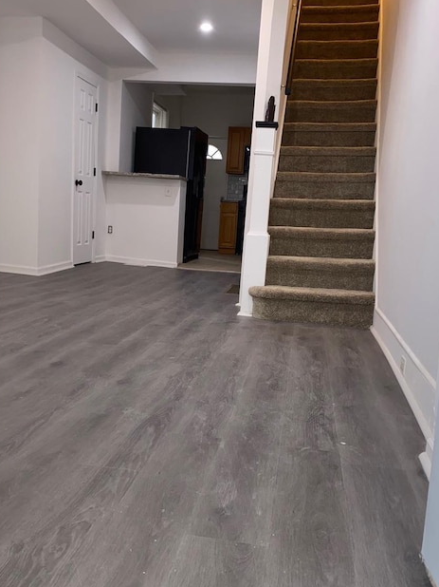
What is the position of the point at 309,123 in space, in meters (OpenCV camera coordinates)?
(0.79, -1.50, 5.10)

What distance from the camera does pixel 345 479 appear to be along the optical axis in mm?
1619

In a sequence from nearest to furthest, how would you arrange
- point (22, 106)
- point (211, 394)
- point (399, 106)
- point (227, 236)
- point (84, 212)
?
1. point (211, 394)
2. point (399, 106)
3. point (22, 106)
4. point (84, 212)
5. point (227, 236)

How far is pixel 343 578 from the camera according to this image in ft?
3.82

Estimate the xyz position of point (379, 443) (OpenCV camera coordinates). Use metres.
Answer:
(0.53, 0.50, 1.90)

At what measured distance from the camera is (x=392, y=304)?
122 inches

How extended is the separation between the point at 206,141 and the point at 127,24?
2.74 meters

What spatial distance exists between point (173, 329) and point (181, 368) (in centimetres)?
84

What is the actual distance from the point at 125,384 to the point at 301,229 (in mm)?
2267

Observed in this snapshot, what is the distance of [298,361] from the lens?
9.35 ft

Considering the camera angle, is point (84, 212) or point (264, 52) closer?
point (264, 52)

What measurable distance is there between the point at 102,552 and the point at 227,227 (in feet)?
29.3

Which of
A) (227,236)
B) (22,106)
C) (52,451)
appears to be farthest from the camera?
(227,236)

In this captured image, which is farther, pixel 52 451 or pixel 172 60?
pixel 172 60

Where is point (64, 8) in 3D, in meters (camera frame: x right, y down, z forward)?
(-1.31, -2.40, 4.86)

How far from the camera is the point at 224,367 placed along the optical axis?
2668 millimetres

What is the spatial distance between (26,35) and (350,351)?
4108mm

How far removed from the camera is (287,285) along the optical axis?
406 cm

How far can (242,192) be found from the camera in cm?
1020

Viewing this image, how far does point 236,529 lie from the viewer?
4.34 ft

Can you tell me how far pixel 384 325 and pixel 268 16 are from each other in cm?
225

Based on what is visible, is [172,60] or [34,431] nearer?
[34,431]

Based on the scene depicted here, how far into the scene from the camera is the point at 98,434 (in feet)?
5.92
